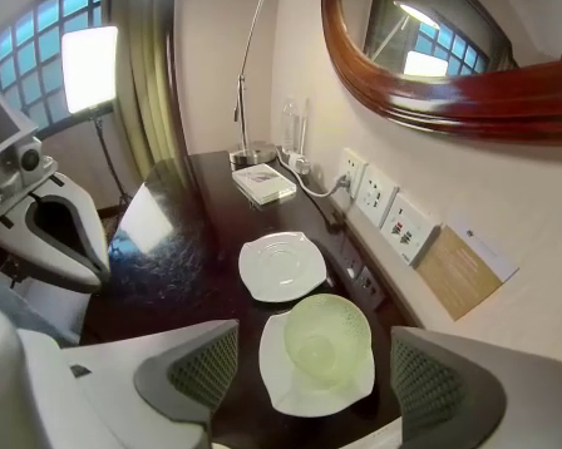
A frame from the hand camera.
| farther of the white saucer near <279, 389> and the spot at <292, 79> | The spot at <292, 79> |
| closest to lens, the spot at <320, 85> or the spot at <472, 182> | The spot at <472, 182> |
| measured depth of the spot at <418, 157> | 21.8 cm |
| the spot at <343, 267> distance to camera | 32.6 cm |
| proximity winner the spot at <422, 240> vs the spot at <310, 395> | The spot at <310, 395> |
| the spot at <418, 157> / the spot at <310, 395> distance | 34.3 cm |
